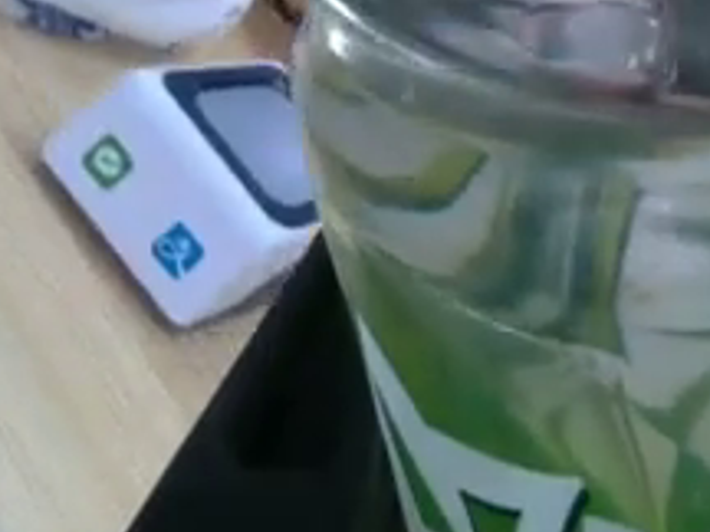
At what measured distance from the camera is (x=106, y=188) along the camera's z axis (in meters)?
0.451

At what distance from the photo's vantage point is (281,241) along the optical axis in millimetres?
443

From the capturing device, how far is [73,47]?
1.752ft

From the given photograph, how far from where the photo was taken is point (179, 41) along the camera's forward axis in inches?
23.41

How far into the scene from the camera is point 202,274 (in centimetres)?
43.9

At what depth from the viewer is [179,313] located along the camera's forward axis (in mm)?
439

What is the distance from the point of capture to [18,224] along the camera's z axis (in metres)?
0.427

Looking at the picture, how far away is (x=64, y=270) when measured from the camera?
0.426 metres
